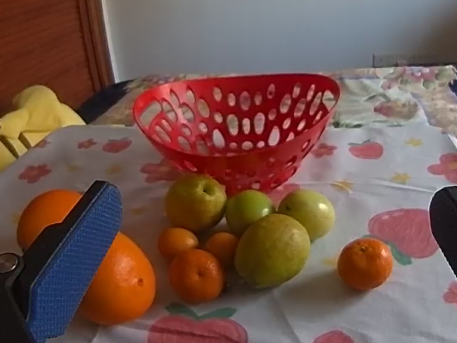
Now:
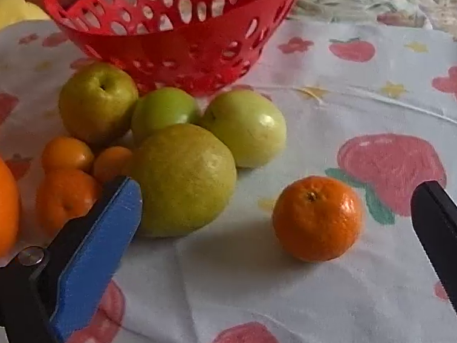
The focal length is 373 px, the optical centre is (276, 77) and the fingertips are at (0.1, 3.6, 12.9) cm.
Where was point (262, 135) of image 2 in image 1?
[322, 217]
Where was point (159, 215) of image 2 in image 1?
[269, 271]
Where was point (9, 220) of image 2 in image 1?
[152, 286]
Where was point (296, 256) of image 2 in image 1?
[356, 287]
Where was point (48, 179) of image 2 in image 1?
[179, 256]
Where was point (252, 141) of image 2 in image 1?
[316, 222]
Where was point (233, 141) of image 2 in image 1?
[304, 222]
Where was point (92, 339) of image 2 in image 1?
out of view
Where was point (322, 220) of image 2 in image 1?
[371, 261]
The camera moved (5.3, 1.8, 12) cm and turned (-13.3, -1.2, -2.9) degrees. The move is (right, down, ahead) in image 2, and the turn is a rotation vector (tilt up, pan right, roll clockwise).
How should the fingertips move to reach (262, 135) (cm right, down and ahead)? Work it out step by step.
In image 1: (322, 217)
Lens distortion: too large to triangulate
Estimated depth ≈ 21.9 cm
Right of the camera = (x - centre x) · depth / focal length = (262 - 276) · 21.9 / 373 = -0.8 cm
Down from the camera = (y - centre y) · depth / focal length = (135 - 77) · 21.9 / 373 = 3.4 cm
From the fingertips = (right, down, depth) - fingertips = (-0.8, 3.4, 21.9) - (0.1, 3.6, 12.9) = (-0.9, -0.2, 9.0) cm
Between the fingers? no
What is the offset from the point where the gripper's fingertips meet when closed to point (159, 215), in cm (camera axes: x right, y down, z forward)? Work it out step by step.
In image 1: (269, 271)
Lens distortion: too large to triangulate
Estimated depth ≈ 17.1 cm
Right of the camera ≈ -5.8 cm
Down from the camera ≈ 6.9 cm
From the fingertips = (right, down, depth) - fingertips = (-5.8, 6.9, 17.1) - (0.1, 3.6, 12.9) = (-5.9, 3.3, 4.2) cm
Between the fingers? no
